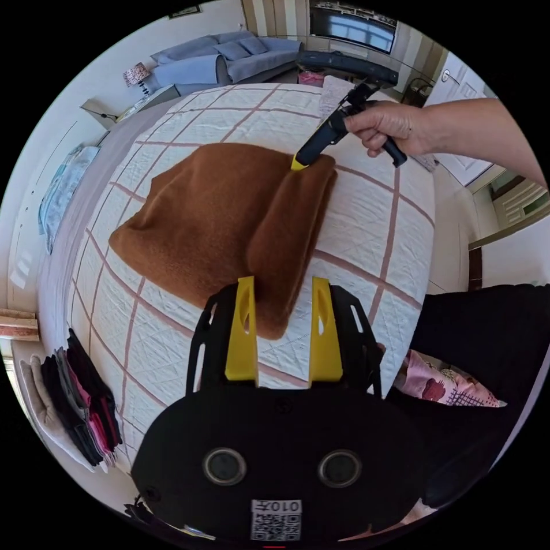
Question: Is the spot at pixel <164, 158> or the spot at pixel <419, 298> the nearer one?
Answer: the spot at pixel <419, 298>

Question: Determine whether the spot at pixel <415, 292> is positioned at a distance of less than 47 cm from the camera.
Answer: yes

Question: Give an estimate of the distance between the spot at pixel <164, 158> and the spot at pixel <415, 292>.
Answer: 72.5 cm

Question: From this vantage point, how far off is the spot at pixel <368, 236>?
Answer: 25.4 cm

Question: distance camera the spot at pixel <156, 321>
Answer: 26.5 cm

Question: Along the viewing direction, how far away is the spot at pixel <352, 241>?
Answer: 25.5 cm

